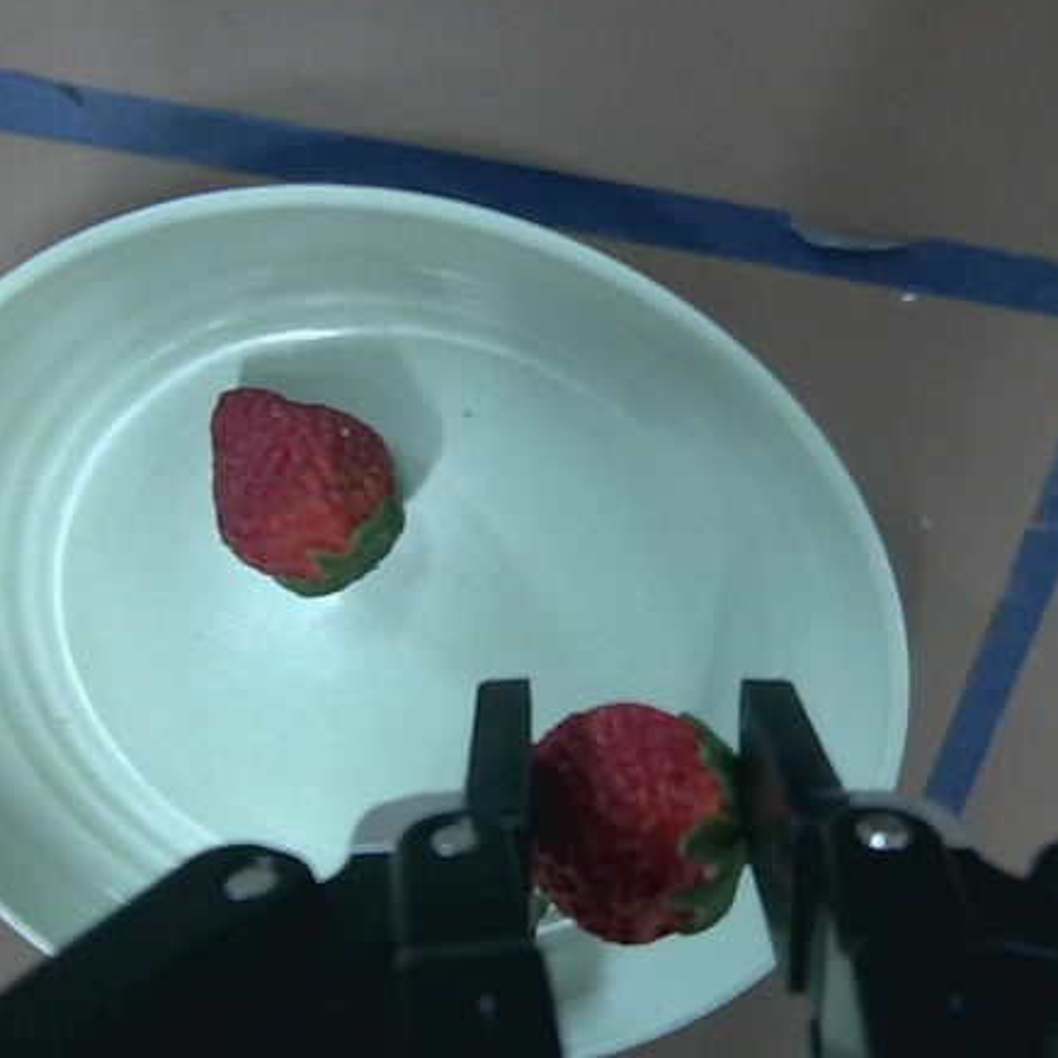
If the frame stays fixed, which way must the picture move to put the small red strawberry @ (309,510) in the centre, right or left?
right
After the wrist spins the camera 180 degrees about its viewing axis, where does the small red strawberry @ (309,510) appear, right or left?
right
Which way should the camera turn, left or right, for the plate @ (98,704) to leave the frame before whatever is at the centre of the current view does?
right
